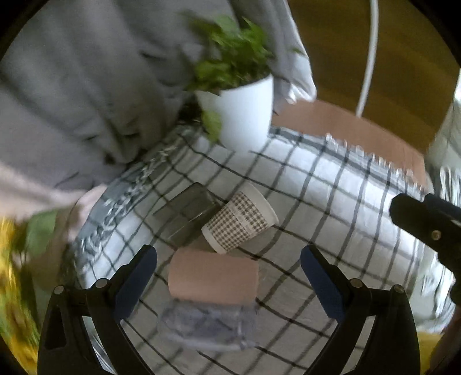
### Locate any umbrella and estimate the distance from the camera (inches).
Not in this picture

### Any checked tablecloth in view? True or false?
True

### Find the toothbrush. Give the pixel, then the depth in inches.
Not in frame

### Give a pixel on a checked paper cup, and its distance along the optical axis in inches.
(240, 223), 9 inches

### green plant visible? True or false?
True

